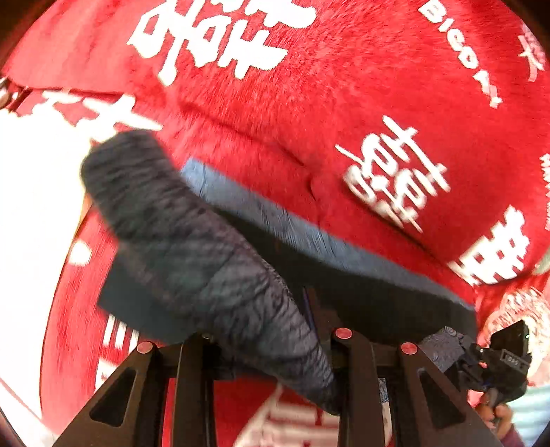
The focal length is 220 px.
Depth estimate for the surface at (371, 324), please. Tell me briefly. Roughly 248 millimeters.
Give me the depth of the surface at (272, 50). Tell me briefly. About 169 millimeters from the camera.
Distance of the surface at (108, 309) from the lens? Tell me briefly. The depth is 138 millimeters.
